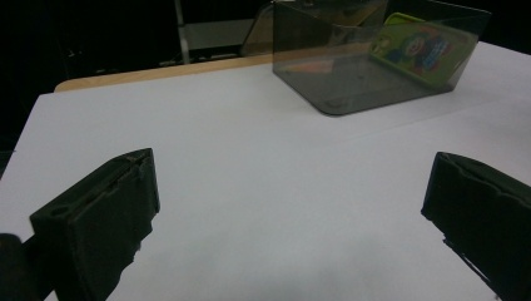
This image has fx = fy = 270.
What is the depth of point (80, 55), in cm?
155.9
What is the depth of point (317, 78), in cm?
30.9
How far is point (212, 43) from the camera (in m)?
1.654
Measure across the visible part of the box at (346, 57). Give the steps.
Real size ≈ 25.4 cm
Opposite edges: (273, 57), (469, 57)
Size in pixels = 469 - 273 = 196 px
